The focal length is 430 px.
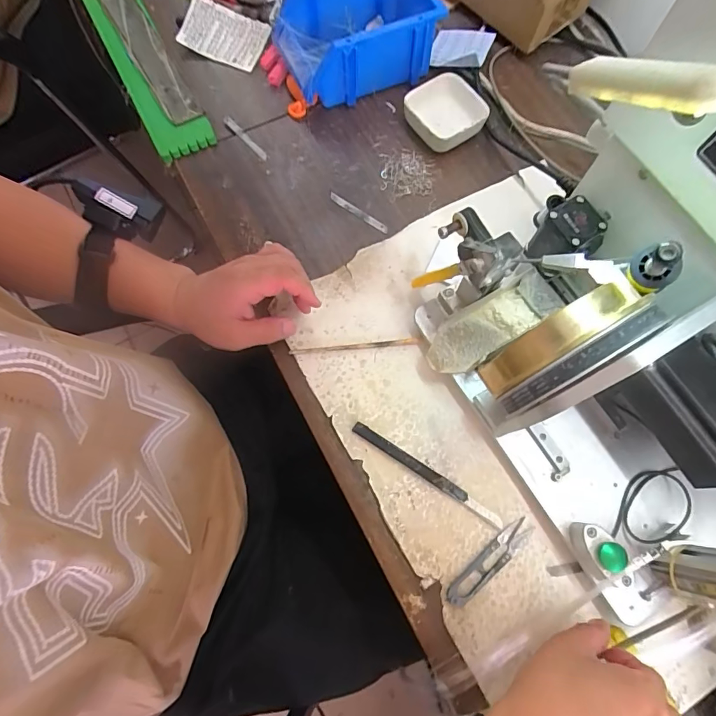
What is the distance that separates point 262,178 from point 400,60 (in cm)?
23.8

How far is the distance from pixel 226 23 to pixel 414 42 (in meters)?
0.246

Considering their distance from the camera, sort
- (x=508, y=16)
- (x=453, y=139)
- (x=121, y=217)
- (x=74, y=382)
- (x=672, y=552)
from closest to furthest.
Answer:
(x=74, y=382) < (x=672, y=552) < (x=121, y=217) < (x=453, y=139) < (x=508, y=16)

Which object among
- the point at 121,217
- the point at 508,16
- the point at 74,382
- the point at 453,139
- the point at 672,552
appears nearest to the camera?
the point at 74,382

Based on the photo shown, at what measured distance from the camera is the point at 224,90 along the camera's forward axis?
22.66 inches

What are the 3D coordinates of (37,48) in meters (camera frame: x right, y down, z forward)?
(-0.575, -0.555, 0.824)

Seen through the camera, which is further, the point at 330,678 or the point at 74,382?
the point at 330,678

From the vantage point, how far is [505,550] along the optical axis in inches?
15.39

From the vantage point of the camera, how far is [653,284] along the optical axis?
267 millimetres

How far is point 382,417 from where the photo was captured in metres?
0.433

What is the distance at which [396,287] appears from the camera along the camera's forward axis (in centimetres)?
47.9

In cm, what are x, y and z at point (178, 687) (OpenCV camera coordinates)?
(-17.0, 31.4, 39.9)

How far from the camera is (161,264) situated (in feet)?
1.433

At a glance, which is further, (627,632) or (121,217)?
(121,217)

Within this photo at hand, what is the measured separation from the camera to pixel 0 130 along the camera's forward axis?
84.2cm

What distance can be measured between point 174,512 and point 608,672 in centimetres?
36.0

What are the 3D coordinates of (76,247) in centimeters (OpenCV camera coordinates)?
(-25.4, -9.8, 40.4)

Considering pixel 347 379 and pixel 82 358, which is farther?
pixel 347 379

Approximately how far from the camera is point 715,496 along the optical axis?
0.381 metres

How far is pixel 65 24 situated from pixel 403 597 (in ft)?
3.524

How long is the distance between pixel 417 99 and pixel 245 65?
0.227m

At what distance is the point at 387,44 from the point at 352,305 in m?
0.329

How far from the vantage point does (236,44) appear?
57.5 cm
